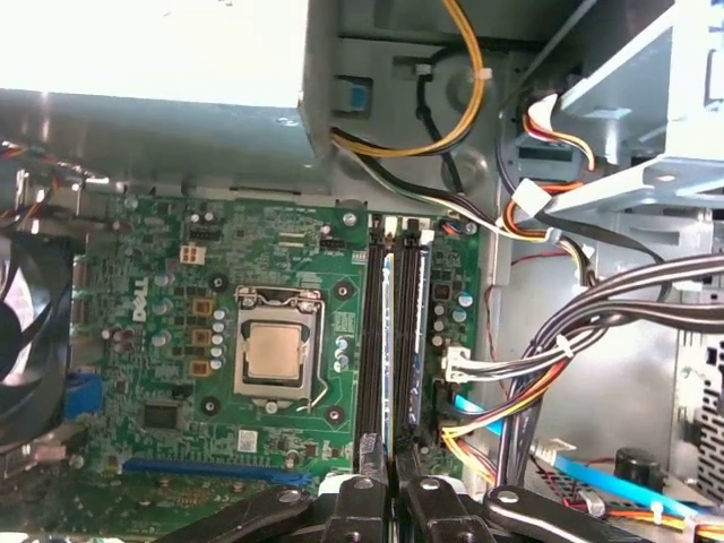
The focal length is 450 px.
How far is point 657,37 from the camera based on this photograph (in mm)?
146

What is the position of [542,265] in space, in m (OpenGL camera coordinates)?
(0.116, 0.008, -0.286)

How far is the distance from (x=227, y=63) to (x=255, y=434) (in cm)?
21.4

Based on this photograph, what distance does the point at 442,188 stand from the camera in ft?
0.93

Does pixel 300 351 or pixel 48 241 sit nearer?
pixel 48 241

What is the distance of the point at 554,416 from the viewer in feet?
0.97

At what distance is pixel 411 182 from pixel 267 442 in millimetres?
183

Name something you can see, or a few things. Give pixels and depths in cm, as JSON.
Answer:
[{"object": "fan", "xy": [28, 328], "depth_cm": 20.0}]

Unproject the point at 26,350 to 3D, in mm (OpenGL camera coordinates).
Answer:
(-152, -33, -201)

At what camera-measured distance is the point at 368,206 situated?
0.921 feet

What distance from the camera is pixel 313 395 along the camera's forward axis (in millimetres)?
270

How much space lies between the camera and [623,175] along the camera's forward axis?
0.15 meters

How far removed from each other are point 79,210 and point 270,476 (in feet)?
0.61

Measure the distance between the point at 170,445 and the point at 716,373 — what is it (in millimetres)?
337

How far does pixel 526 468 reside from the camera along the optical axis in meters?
0.24

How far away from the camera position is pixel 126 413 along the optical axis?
27.0 centimetres

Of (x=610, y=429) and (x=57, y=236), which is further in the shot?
(x=610, y=429)

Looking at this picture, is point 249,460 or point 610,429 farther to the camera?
point 610,429
